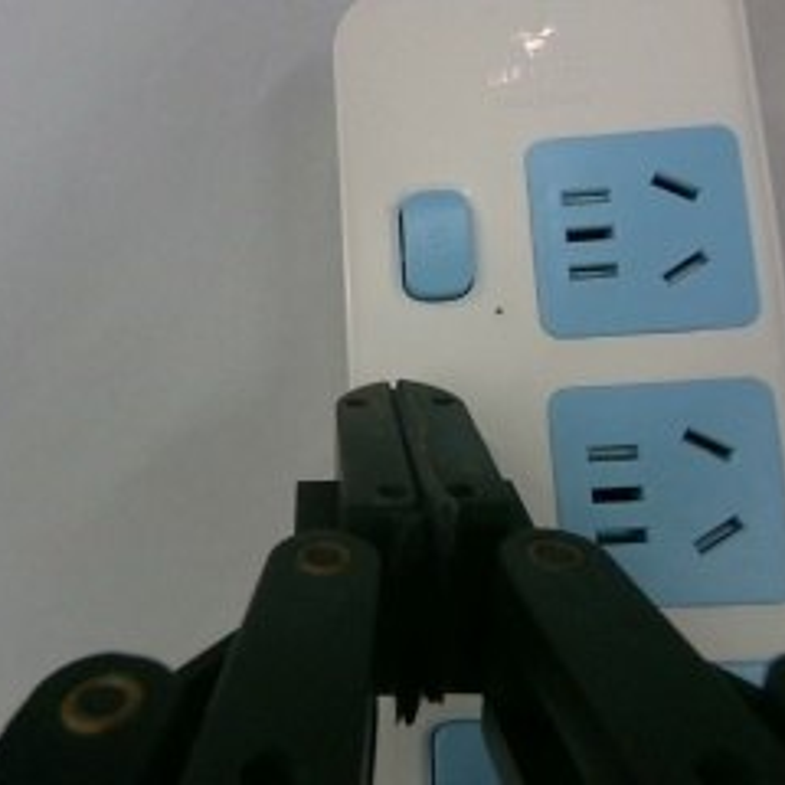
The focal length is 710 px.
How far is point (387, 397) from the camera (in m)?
0.108
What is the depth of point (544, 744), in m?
0.066
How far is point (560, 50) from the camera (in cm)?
12.0
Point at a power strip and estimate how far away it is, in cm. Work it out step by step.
Location: (564, 276)
Edges: (352, 359), (783, 304)
Span in the image = √((783 − 352)² + (359 − 304)²) = 434 px
Actual span ≈ 6.8 cm
Distance from the camera = focal length × actual span / span in the image = 710 × 6.8 / 434 = 11.1 cm
